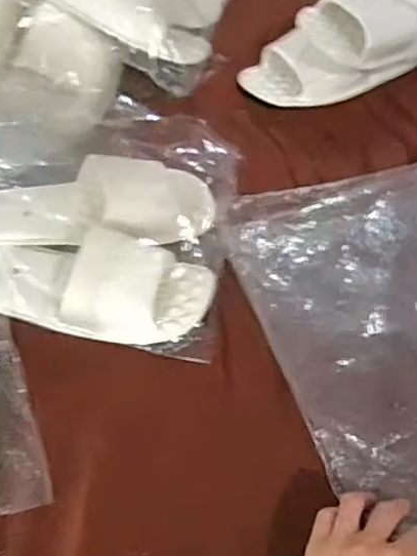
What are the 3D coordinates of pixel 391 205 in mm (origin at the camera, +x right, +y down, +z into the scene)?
(192, -72, 615)

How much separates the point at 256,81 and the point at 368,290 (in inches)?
13.54

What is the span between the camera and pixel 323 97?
738mm

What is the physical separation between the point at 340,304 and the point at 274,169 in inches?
8.41

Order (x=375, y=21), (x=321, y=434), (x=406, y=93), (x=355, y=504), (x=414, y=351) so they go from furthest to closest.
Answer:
(x=406, y=93) → (x=375, y=21) → (x=414, y=351) → (x=321, y=434) → (x=355, y=504)

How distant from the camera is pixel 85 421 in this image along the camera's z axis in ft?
1.559

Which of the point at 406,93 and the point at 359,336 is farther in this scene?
the point at 406,93

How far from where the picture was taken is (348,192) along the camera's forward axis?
2.027 feet

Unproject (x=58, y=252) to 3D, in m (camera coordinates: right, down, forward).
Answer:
(-0.145, -0.020, 0.587)

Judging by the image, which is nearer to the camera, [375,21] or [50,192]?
[50,192]

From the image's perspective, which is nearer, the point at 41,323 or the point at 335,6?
the point at 41,323

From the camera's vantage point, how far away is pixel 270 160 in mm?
700

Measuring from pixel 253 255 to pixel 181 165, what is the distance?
5.67 inches

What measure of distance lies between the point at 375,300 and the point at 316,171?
0.205 metres

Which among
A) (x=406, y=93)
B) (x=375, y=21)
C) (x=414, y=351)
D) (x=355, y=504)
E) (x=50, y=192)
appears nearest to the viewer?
(x=355, y=504)

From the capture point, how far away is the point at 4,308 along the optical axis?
0.531 metres

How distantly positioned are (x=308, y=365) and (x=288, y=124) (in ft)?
1.135

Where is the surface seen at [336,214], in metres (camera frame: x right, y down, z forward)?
(0.131, -0.060, 0.600)

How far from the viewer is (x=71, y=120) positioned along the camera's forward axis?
66.0cm

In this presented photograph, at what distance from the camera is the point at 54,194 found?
0.633 meters

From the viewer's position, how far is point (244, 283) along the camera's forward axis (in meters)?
0.547

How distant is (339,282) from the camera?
22.03 inches

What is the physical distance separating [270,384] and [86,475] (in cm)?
17.0
